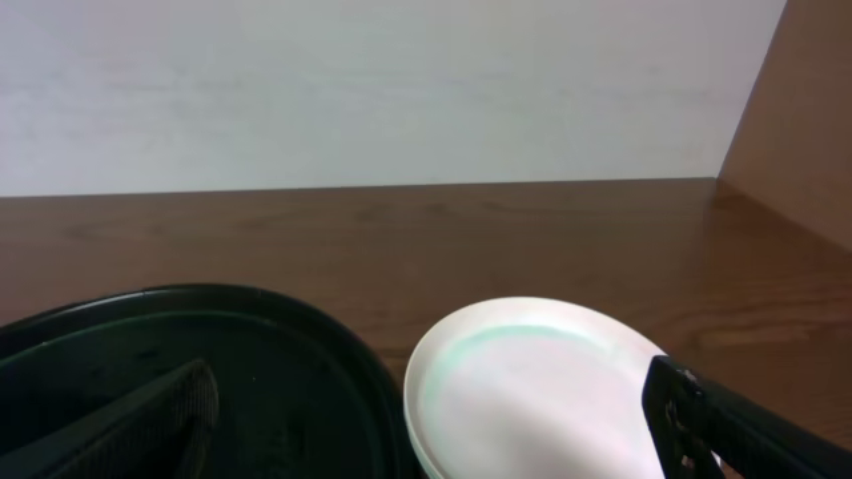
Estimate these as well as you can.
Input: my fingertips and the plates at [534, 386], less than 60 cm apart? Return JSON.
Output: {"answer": true}
